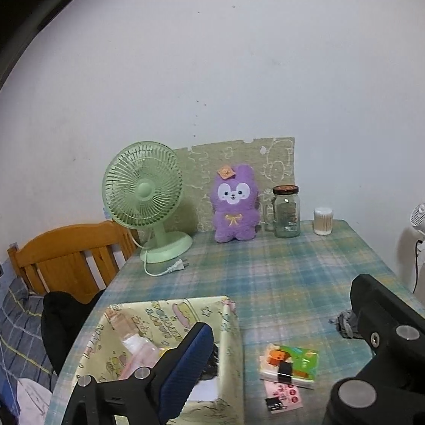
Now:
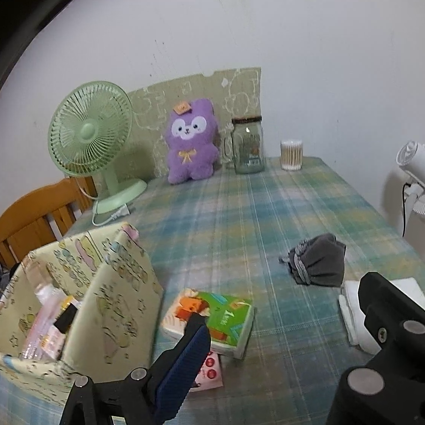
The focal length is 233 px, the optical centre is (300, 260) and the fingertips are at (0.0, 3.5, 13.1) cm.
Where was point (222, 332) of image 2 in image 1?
[305, 372]
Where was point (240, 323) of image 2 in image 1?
[314, 366]
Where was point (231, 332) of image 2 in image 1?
[310, 372]
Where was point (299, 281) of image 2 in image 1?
[345, 336]
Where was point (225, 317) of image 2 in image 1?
[304, 363]
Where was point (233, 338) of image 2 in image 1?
[313, 376]
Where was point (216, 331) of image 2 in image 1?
[300, 371]
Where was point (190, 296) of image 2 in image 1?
[275, 349]
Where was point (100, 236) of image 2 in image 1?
[200, 304]
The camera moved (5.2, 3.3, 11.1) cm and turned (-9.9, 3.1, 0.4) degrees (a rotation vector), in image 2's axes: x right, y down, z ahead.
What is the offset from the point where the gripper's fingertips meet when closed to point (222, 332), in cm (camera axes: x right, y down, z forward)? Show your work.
In image 1: (305, 372)
Lens distortion: too large to triangulate
Depth by eye ≈ 17.0 cm
Right of the camera ≈ -6.1 cm
Down from the camera ≈ 5.7 cm
From the fingertips = (right, down, depth) − fingertips = (-6.1, 5.7, 17.0) − (0.0, 3.5, 13.1) = (-6.1, 2.2, 3.9) cm
Between the fingers? no
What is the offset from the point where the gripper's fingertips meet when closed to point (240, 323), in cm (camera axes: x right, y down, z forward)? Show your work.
In image 1: (314, 366)
Lens distortion: too large to triangulate
Depth by eye ≈ 18.1 cm
Right of the camera ≈ -4.9 cm
Down from the camera ≈ 5.1 cm
From the fingertips = (right, down, depth) − fingertips = (-4.9, 5.1, 18.1) − (0.0, 3.5, 13.1) = (-4.9, 1.6, 5.0) cm
Between the fingers? no
